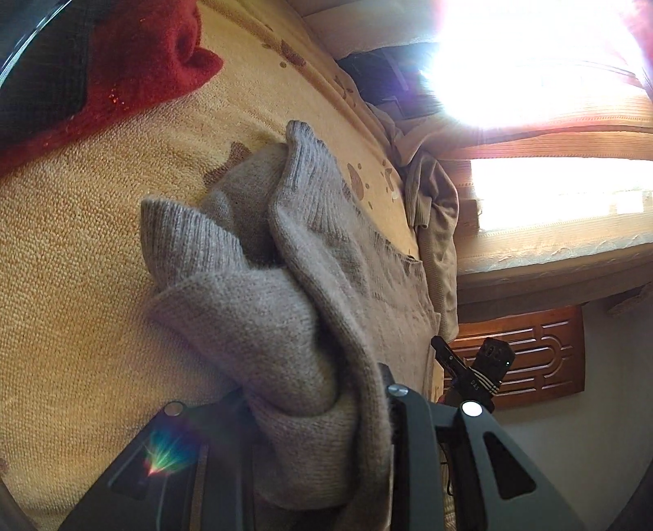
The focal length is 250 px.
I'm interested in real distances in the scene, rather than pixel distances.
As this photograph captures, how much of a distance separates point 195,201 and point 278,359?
6.9cm

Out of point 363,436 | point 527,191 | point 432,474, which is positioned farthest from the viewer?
point 527,191

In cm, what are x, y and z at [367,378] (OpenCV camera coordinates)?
(1.5, 3.3, 7.6)

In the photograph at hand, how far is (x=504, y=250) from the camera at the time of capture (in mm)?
606

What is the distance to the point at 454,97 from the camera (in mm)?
298

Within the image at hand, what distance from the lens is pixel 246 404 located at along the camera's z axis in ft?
0.24

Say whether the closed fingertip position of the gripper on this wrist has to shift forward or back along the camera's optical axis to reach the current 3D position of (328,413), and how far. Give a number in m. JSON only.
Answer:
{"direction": "back", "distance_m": 0.061}

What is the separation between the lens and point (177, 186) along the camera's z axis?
0.266 ft

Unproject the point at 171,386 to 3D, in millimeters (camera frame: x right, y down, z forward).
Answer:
(-51, 37, 68)

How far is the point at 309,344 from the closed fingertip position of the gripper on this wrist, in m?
0.06

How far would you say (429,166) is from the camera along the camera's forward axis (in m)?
0.43

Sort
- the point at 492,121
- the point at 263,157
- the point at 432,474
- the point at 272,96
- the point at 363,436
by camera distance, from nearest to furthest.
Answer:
the point at 432,474 < the point at 363,436 < the point at 263,157 < the point at 272,96 < the point at 492,121

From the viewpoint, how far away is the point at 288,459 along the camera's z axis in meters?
0.06

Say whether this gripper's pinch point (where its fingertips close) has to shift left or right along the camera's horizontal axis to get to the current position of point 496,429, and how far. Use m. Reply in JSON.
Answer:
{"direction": "right", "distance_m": 0.056}

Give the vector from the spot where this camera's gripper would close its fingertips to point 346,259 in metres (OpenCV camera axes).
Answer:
(0.014, -0.045, 0.012)

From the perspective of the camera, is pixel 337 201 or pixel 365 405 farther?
pixel 337 201

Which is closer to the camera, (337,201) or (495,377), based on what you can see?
(337,201)

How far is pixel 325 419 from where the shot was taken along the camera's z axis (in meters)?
0.07

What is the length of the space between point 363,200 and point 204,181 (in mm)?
188

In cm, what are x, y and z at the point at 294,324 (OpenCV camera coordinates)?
(-0.8, 1.4, 7.5)

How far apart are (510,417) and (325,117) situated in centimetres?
208.5

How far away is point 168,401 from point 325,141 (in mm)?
216

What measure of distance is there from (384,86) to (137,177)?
0.41 metres

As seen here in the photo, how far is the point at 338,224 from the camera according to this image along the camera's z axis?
142 mm

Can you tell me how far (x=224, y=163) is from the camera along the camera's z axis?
0.10m

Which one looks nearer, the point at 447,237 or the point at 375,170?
the point at 375,170

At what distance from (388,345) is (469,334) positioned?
208.5 cm
